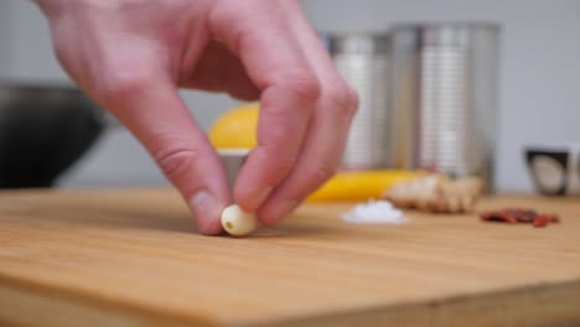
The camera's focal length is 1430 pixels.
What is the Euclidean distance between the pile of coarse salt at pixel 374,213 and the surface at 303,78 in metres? It comes to 0.116 m.
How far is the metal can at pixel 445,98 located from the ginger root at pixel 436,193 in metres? approx 0.215 m
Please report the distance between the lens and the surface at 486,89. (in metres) I'd estimate 1.000 m.
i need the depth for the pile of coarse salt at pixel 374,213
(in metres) Around 0.713 m.
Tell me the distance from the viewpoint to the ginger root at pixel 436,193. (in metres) Depth: 0.784 m.
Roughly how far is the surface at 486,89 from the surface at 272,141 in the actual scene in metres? I'd say 0.412 m.
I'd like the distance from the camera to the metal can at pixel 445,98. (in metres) About 0.988 m.
